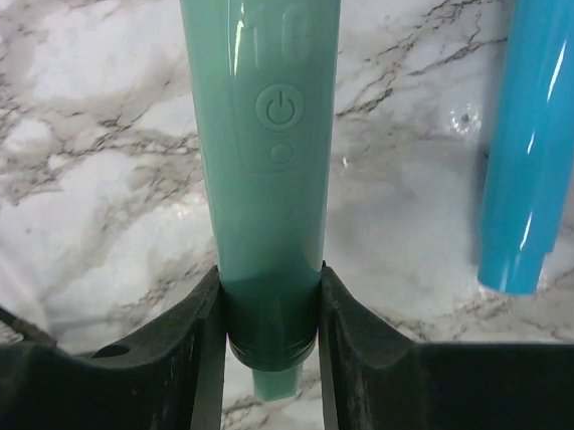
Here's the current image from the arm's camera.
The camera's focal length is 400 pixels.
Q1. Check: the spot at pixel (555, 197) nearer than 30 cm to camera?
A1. Yes.

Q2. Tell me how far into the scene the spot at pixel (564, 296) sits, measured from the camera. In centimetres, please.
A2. 18.9

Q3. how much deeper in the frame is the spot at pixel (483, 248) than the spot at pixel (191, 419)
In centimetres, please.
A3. 9.7

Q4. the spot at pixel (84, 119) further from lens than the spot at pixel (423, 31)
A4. Yes.

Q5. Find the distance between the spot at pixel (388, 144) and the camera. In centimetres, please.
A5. 20.1

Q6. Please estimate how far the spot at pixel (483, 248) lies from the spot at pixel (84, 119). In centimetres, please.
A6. 24.4

